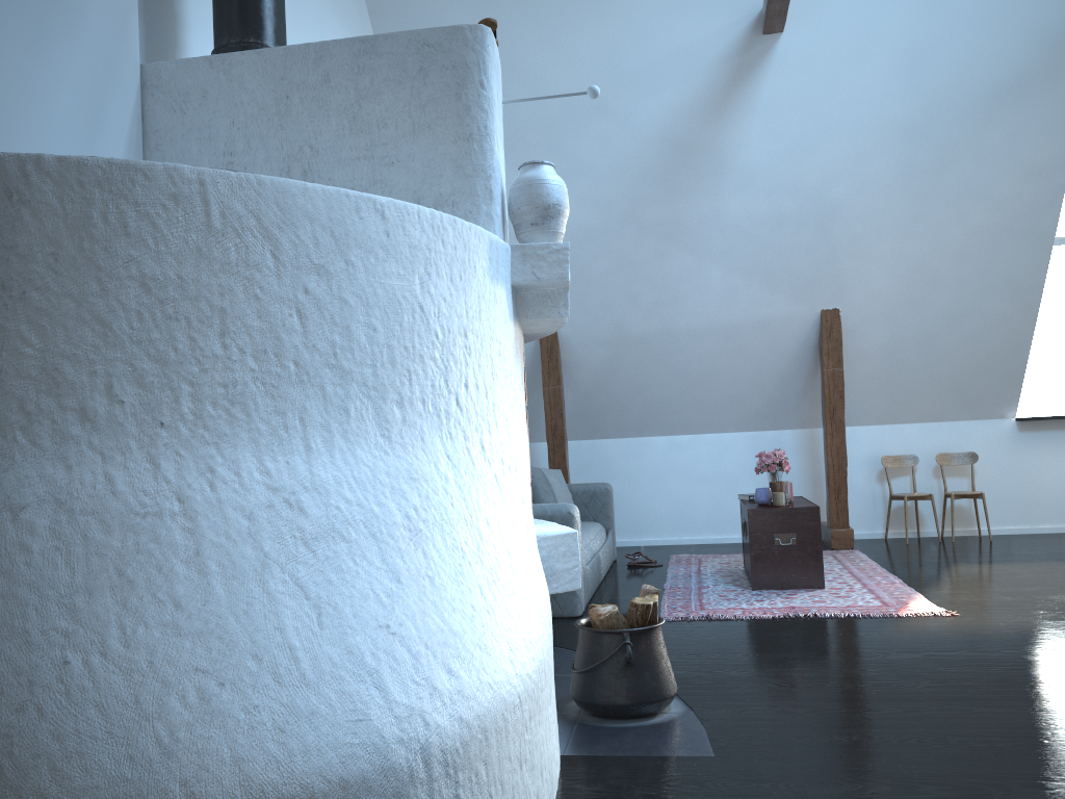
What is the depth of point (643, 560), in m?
6.784
